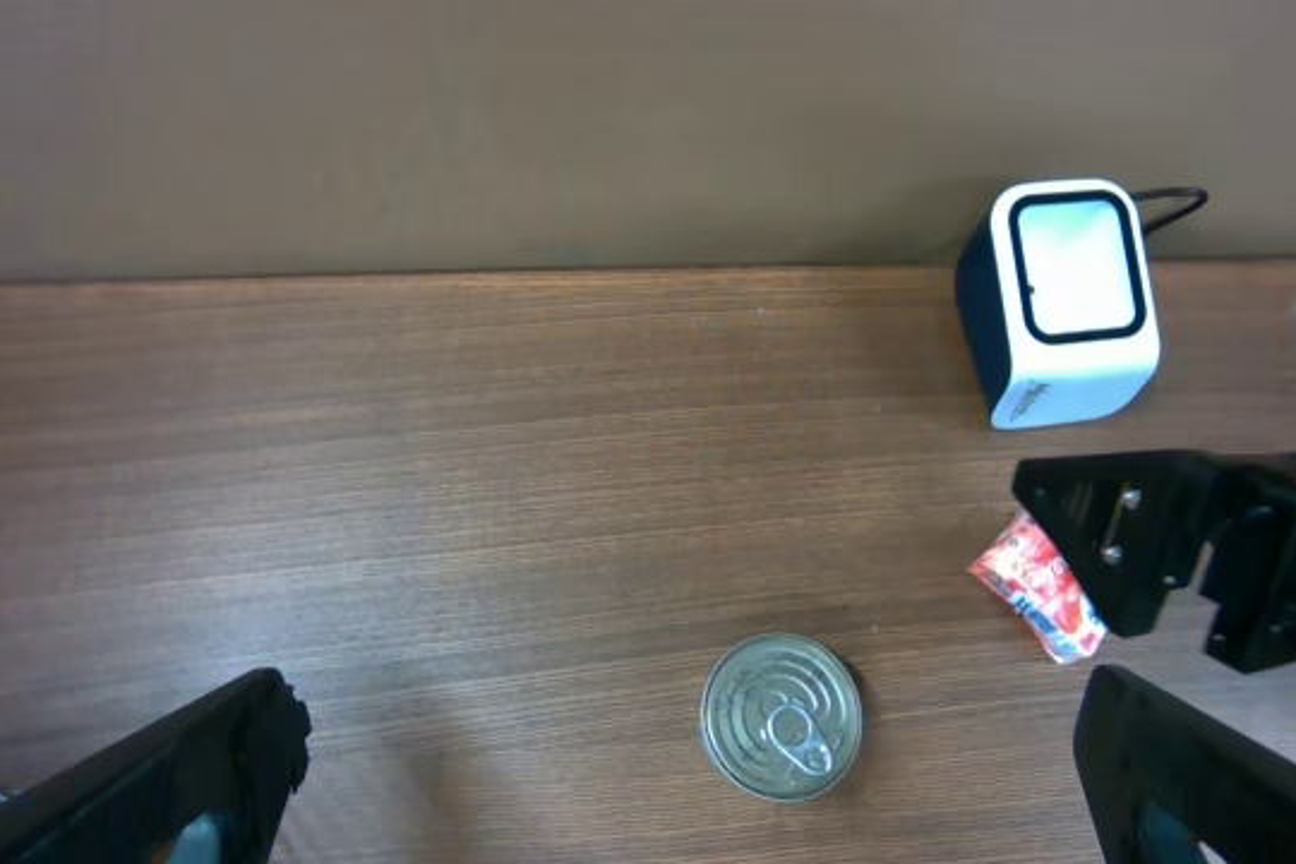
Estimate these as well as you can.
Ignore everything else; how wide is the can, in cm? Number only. 7.4
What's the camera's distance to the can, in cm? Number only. 36.1
